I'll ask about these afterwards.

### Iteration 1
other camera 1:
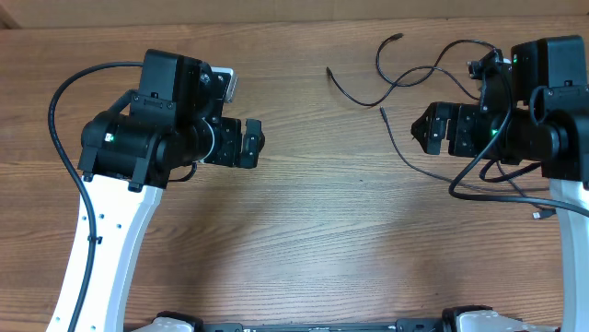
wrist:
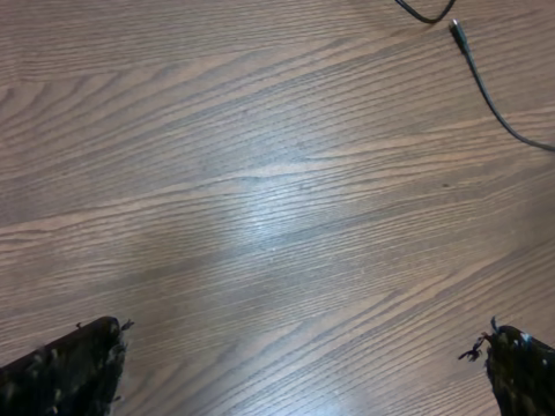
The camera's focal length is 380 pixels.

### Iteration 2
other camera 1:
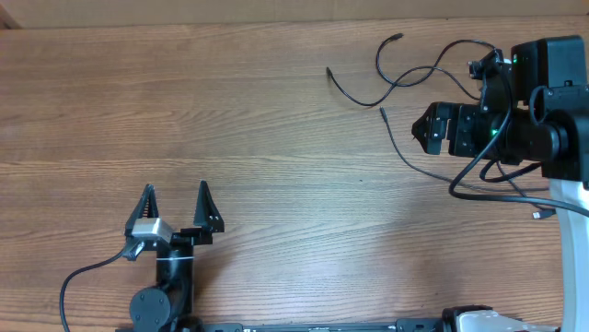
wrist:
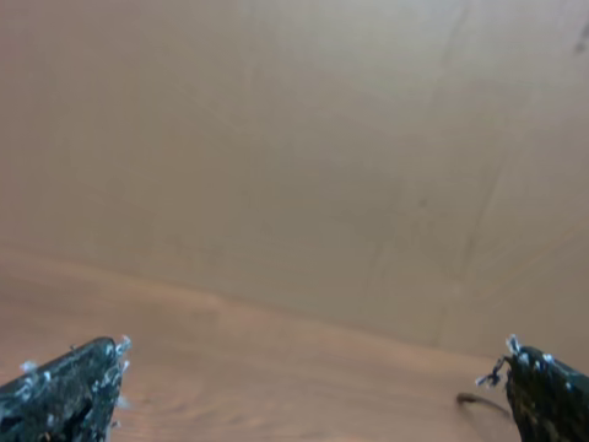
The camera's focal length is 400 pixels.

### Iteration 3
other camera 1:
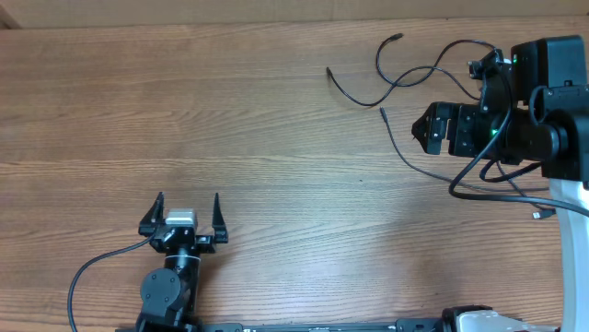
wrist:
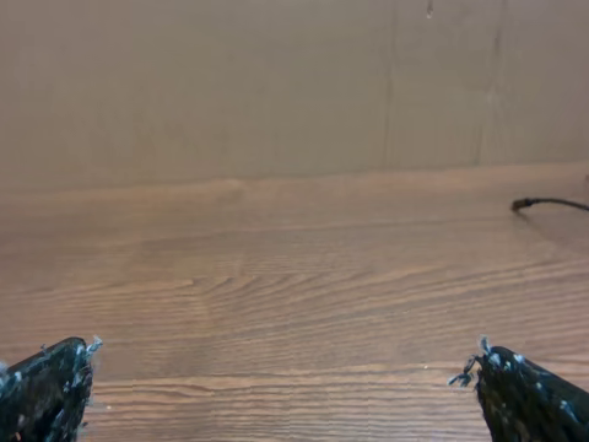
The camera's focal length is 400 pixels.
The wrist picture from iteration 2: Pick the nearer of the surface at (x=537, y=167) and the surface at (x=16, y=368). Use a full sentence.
Weighing the surface at (x=537, y=167) against the surface at (x=16, y=368) for camera distance, the nearer is the surface at (x=16, y=368).
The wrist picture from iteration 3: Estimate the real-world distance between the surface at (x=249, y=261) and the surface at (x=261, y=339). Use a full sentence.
The actual distance between the surface at (x=249, y=261) and the surface at (x=261, y=339) is close to 11.7 cm.
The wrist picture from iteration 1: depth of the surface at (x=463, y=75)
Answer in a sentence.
The camera's distance to the surface at (x=463, y=75) comes out to 42.8 cm.
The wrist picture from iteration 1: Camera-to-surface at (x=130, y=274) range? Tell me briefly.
The scene depth at the surface at (x=130, y=274) is 36.7 cm.
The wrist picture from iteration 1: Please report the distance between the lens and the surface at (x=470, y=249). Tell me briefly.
The surface at (x=470, y=249) sits 41.5 cm from the camera.
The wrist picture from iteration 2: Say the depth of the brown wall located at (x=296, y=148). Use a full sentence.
The brown wall located at (x=296, y=148) has a depth from the camera of 61.3 cm.
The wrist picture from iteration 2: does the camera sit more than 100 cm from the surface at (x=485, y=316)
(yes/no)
No
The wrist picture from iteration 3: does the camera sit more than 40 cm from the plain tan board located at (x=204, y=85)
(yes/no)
Yes
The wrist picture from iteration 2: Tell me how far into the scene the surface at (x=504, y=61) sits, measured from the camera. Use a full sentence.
The surface at (x=504, y=61) has a depth from the camera of 57.7 cm.
